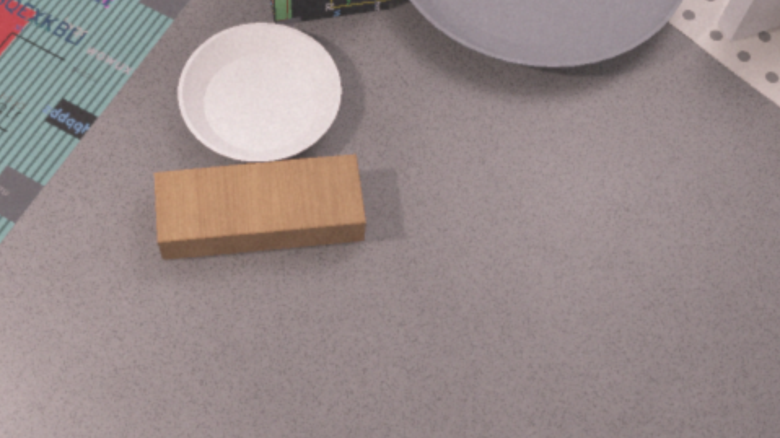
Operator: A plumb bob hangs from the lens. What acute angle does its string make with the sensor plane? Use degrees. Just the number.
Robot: 64
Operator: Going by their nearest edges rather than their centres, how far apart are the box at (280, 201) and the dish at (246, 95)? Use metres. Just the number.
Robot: 0.006
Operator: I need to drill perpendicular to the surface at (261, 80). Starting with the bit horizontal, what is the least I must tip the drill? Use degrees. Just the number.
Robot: 90
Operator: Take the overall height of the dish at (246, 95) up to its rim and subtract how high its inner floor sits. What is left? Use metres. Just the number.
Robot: 0.016
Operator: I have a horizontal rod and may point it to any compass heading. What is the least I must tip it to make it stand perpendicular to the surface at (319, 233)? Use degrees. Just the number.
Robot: 2
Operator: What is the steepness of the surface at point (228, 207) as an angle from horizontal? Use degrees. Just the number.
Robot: 0
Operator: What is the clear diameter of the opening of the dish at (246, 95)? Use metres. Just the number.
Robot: 0.113
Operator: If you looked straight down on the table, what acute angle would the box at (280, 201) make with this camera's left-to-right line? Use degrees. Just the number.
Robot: 8
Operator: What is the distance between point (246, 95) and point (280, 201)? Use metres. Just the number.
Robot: 0.108
